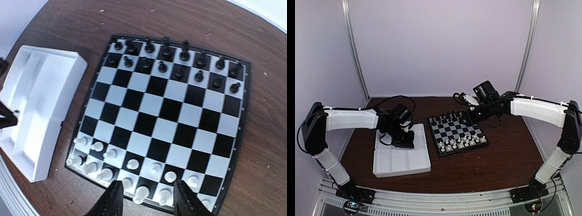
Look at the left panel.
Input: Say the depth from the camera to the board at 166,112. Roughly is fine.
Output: 23 centimeters.
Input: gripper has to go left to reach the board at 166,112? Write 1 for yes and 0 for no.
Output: 0
